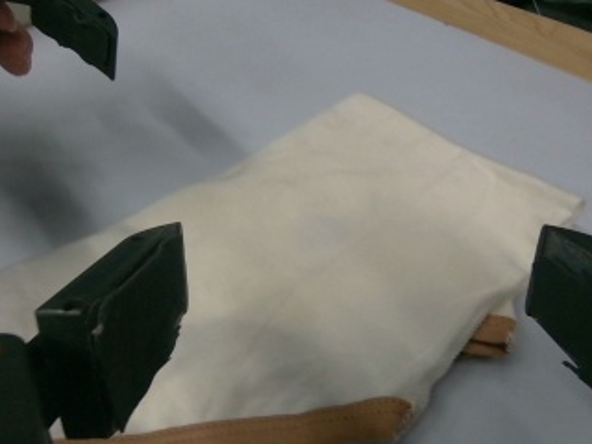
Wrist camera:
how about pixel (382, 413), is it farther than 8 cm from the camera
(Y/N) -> Y.
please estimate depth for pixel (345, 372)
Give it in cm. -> 13.5 cm.
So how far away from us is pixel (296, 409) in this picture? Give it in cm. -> 13.0 cm.
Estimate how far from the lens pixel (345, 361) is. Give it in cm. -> 13.7 cm.
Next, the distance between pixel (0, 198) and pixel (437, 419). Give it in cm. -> 24.5 cm.
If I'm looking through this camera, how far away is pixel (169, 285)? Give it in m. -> 0.071 m.
